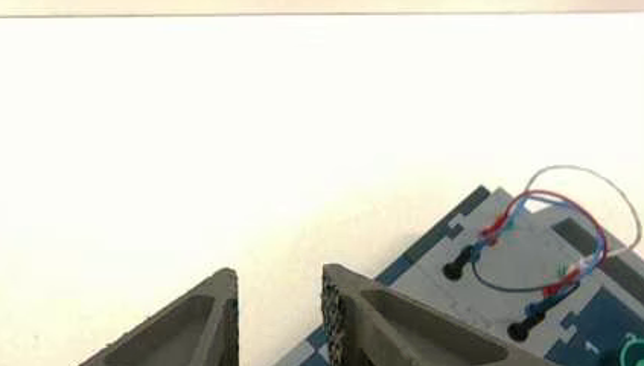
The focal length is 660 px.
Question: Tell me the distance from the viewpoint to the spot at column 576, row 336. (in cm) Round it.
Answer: approximately 47 cm

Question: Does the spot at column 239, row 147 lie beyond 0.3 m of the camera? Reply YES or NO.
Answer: YES

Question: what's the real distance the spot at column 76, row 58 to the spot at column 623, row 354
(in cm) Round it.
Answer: approximately 51 cm

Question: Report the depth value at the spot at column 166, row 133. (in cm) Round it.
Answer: approximately 59 cm

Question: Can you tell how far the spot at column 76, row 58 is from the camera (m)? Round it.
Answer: approximately 0.61 m

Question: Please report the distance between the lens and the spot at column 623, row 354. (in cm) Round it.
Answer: approximately 44 cm

